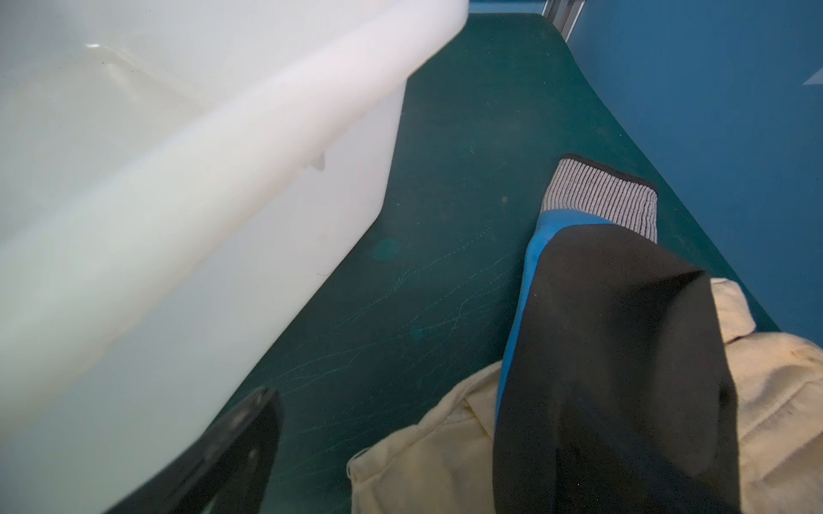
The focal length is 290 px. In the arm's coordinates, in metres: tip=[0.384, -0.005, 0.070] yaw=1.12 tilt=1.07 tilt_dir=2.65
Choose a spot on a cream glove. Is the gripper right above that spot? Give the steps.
Cream glove: at (422, 458)
Spot straight below the gripper: (405, 423)
Error right in the image ≈ 0.008 m
Error up in the image ≈ -0.013 m
Image right, in the arm's axes = (cos(yaw), sin(yaw)) = (cos(1.12), sin(1.12)) = (0.436, 0.900)
Image up, in the arm's axes = (-sin(yaw), cos(yaw)) = (-0.900, 0.436)
Move = error right * image right + error up * image up = 0.008 * (0.436, 0.900) + (-0.013) * (-0.900, 0.436) = (0.015, 0.002) m
Goal = tip + move = (0.384, -0.005) + (0.015, 0.002) = (0.399, -0.003) m
Distance to move = sqrt(0.015^2 + 0.002^2) = 0.015 m
Lined up (within 0.02 m)? 0.015 < 0.02, so yes
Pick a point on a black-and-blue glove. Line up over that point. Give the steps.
Black-and-blue glove: at (623, 311)
Spot straight below the gripper: (405, 423)
Error right in the image ≈ 0.116 m
Error up in the image ≈ 0.049 m
Image right, in the arm's axes = (cos(yaw), sin(yaw)) = (cos(1.12), sin(1.12)) = (0.436, 0.900)
Image up, in the arm's axes = (-sin(yaw), cos(yaw)) = (-0.900, 0.436)
Move = error right * image right + error up * image up = 0.116 * (0.436, 0.900) + 0.049 * (-0.900, 0.436) = (0.006, 0.126) m
Goal = tip + move = (0.384, -0.005) + (0.006, 0.126) = (0.390, 0.121) m
Distance to move = sqrt(0.006^2 + 0.126^2) = 0.126 m
Lined up before moving (within 0.02 m)? 0.126 >= 0.02, so no
